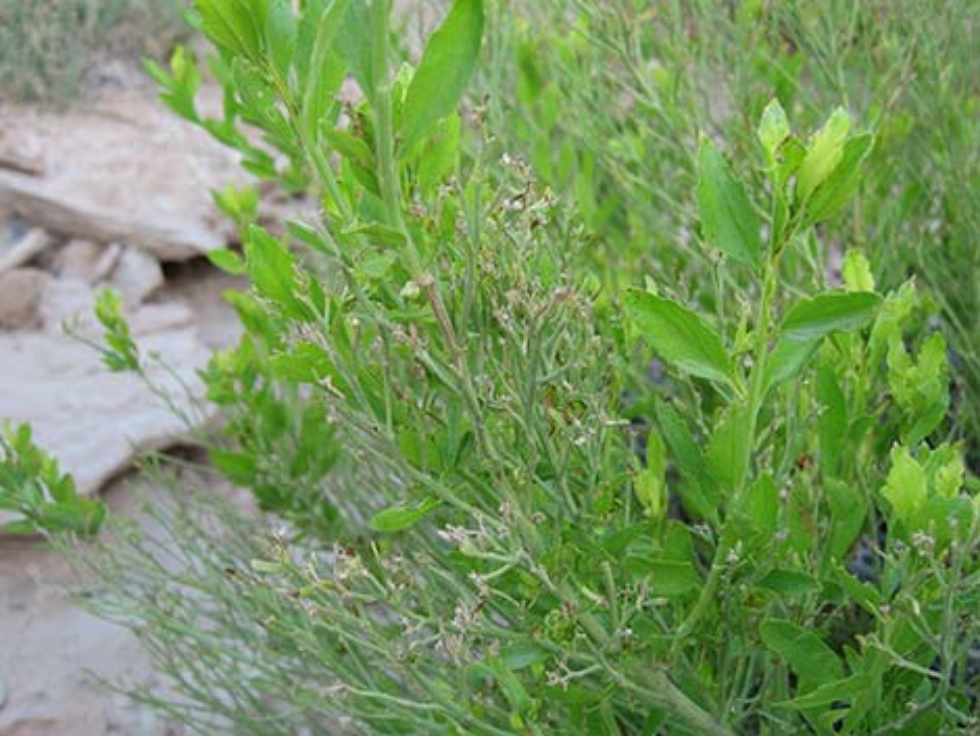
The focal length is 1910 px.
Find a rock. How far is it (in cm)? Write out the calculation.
Pixel: (86, 261)
Endpoints: (53, 263), (121, 253)
Span in the image = sqrt((121 - 53)^2 + (263 - 253)^2) = 69 px
Physical span ≈ 10.0 cm
Distance from the camera = focal length * physical span / span in the image = 1910 * 10.0 / 69 = 276.8 cm
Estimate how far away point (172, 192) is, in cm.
287.4
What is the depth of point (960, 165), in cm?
172.9
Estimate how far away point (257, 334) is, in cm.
185.4
